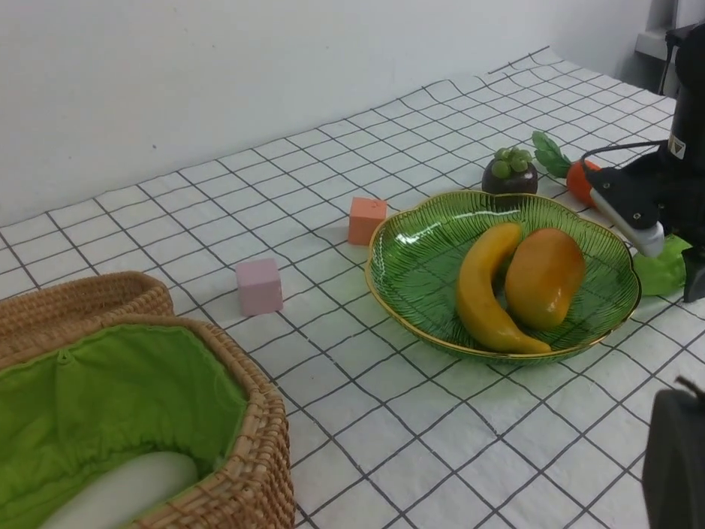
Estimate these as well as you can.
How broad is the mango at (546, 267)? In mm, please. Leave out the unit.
63

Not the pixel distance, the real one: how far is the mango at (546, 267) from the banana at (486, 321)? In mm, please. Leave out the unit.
72

